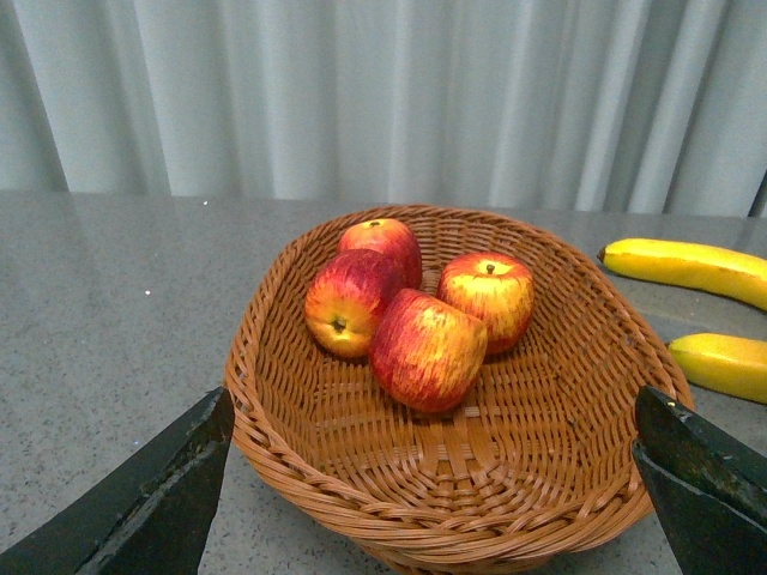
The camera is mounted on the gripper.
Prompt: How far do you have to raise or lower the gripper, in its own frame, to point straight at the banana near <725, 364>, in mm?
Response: 132 mm down

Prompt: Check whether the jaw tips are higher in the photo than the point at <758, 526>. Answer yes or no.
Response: Yes

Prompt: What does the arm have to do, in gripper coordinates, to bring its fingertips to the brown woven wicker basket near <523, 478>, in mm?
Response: 65 mm right, 139 mm down, 90 mm forward

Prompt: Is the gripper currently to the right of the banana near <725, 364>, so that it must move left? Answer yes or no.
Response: No

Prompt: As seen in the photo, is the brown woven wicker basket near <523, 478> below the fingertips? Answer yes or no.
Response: Yes

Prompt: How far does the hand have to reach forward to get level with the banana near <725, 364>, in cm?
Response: 17.6 cm

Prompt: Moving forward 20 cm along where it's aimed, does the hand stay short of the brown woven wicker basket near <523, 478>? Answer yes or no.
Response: No

